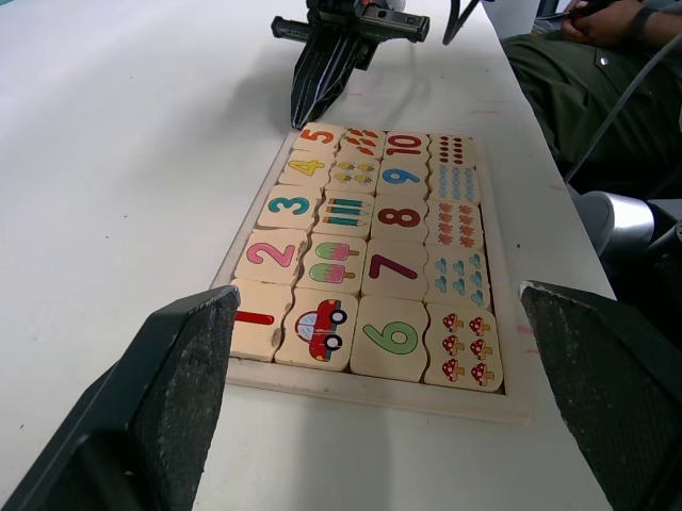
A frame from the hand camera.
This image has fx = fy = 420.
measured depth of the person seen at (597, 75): 792 millimetres
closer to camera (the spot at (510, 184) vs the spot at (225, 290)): The spot at (225, 290)
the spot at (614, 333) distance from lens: 69 millimetres
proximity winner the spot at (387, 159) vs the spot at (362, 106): The spot at (387, 159)
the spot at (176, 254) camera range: 200 millimetres
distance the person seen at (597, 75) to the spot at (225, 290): 934 millimetres
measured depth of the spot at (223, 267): 194 millimetres
